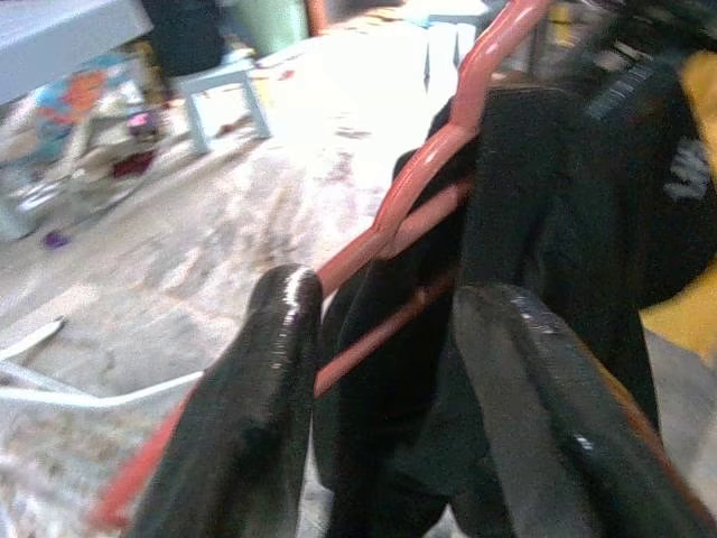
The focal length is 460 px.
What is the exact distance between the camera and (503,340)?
7.7 cm

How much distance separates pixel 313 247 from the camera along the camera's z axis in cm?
131.6

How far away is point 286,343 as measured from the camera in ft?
0.23

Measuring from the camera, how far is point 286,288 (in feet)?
0.29

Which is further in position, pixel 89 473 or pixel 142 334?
pixel 142 334

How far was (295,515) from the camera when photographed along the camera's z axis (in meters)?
0.07

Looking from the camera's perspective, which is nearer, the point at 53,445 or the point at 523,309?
the point at 523,309

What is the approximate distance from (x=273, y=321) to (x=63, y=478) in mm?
1075

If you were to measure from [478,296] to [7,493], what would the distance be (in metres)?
1.15

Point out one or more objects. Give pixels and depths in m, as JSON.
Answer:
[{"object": "bar", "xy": [391, 321], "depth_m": 0.165}]

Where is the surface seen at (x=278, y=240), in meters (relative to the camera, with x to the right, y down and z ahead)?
(-0.257, -0.082, 1.354)

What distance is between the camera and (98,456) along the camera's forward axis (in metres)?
0.91

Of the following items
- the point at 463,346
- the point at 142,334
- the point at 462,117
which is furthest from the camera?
the point at 142,334

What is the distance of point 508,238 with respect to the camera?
134 mm

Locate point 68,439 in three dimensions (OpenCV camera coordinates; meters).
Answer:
(-0.617, 0.357, 0.944)

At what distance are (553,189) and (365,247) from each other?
0.06 metres

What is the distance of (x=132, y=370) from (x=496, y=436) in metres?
1.15

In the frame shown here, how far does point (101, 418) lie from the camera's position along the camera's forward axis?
3.190 ft
